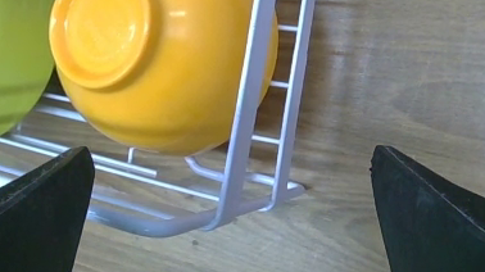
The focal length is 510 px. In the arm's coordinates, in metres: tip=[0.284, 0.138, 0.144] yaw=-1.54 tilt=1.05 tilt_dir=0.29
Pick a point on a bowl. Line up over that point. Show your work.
Bowl: at (150, 19)
Going straight down, the gripper lands at: (338, 156)
Offset right in the picture ~ -0.044 m
Offset up in the picture ~ 0.053 m
Picture right, in the arm's axes = (cos(yaw), sin(yaw)) = (cos(-1.54), sin(-1.54)) = (0.031, -1.000)
Picture up, in the arm's axes = (-sin(yaw), cos(yaw)) = (1.000, 0.031)
Move = offset right * picture right + offset up * picture up = -0.044 * (0.031, -1.000) + 0.053 * (1.000, 0.031) = (0.052, 0.046) m
Goal = tip + move = (0.284, 0.138) + (0.052, 0.046) = (0.336, 0.184) m
Distance to move = sqrt(0.052**2 + 0.046**2) = 0.069 m
Lined up before moving (within 0.02 m)? 0.069 >= 0.02, so no
